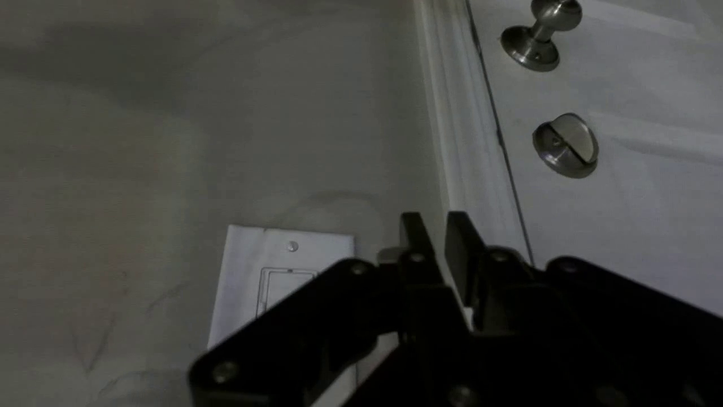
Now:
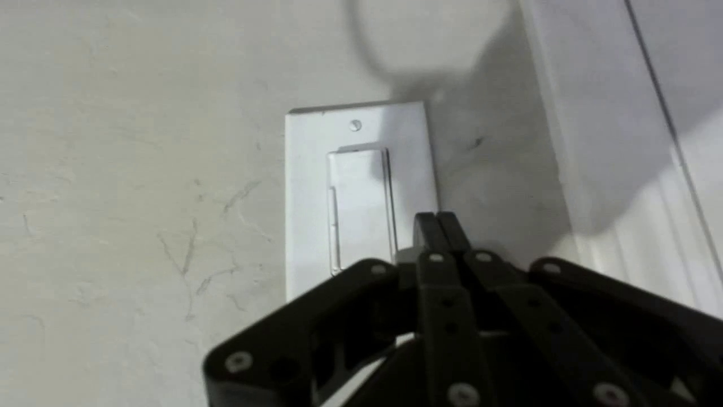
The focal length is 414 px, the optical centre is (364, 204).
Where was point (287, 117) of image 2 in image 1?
[230, 227]
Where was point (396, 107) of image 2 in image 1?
[330, 236]
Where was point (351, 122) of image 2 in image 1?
[289, 242]
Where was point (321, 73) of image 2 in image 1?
[268, 193]
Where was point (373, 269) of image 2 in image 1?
on the gripper
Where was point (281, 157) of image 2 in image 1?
[217, 264]
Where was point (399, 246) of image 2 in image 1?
hidden
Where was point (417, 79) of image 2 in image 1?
[350, 216]
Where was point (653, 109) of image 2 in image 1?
hidden
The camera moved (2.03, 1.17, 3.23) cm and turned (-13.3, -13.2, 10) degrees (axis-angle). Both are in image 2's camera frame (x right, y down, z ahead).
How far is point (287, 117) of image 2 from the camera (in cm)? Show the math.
In image 1: (230, 227)
Lens distortion: small
Without the rotation = (230, 227) rotated by (13.3, 13.2, -10) degrees = (326, 145)
Parallax in x = 326 - 287 = 39 px
Pixels from centre = 326 - 364 = -38 px
Depth = (focal length * move right - pixels from centre * move ahead) / parallax = (414 * 2.03 - (-38) * 3.23) / 39 = (840.42 - (-122.74)) / 39 = 963.16 / 39 = 24.7 cm
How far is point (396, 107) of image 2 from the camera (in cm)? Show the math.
In image 1: (330, 236)
Lens distortion: small
Without the rotation = (330, 236) rotated by (13.3, 13.2, -10) degrees = (424, 136)
Parallax in y = 136 - 107 = 29 px
Pixels from centre = 136 - 204 = -68 px
Depth = (focal length * move down - pixels from centre * move ahead) / parallax = (414 * 1.17 - (-68) * 3.23) / 29 = (484.38 - (-219.64)) / 29 = 704.02 / 29 = 24.3 cm
